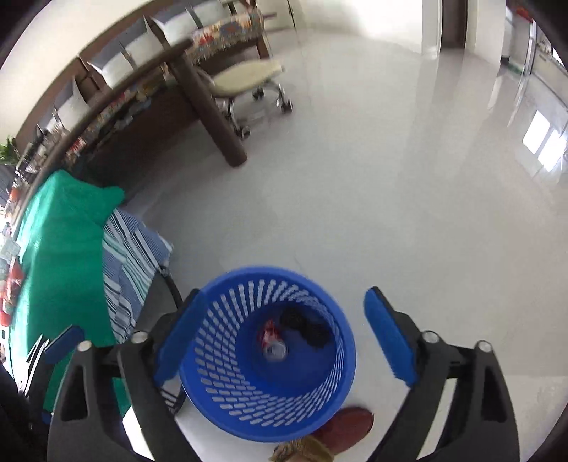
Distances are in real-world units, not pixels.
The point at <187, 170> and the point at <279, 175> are 41 centimetres apart.
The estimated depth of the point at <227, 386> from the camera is 30 centimetres.
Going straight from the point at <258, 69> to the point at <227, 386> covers 99 centimetres.
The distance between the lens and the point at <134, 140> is 69 centimetres.
